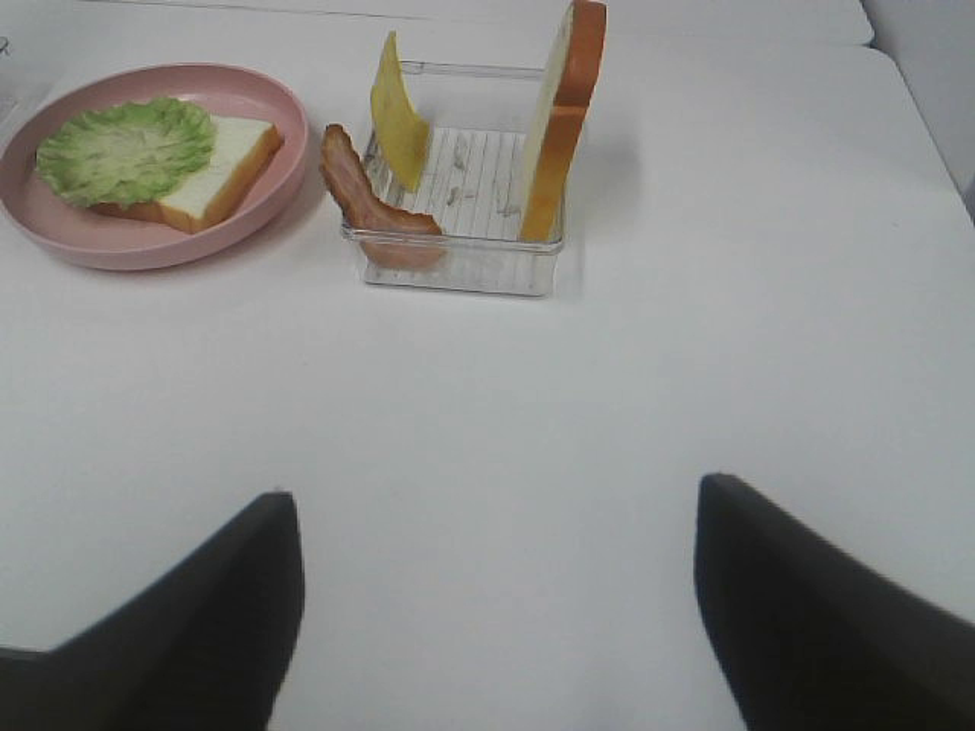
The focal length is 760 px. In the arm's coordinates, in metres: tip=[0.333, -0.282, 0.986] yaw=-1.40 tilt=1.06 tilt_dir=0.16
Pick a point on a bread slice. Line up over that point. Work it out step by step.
Bread slice: at (207, 197)
Going straight down, the gripper lands: below the image
Offset right in the image: about -0.169 m
Offset up in the image: about 0.336 m
Image right, in the arm's axes = (cos(yaw), sin(yaw)) = (cos(-1.40), sin(-1.40)) = (0.170, -0.985)
Image up, in the arm's axes = (-sin(yaw), cos(yaw)) = (0.985, 0.170)
Move = offset right * image right + offset up * image up = -0.169 * (0.170, -0.985) + 0.336 * (0.985, 0.170) = (0.302, 0.224) m
Target = tip + move = (0.333, -0.282) + (0.302, 0.224) = (0.635, -0.058) m
Length of the move = sqrt(0.302^2 + 0.224^2) = 0.376 m
Lined up before the move (within 0.02 m)? 0.376 >= 0.02, so no
